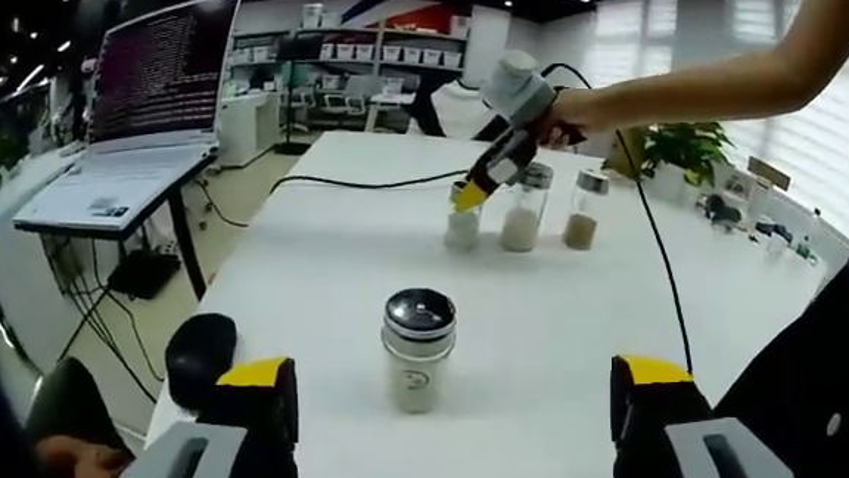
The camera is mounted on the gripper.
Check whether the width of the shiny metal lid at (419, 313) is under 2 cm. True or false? false
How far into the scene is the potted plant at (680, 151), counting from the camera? I'd estimate 83.7 cm.
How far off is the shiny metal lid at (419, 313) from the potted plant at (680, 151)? Around 107.1 cm.
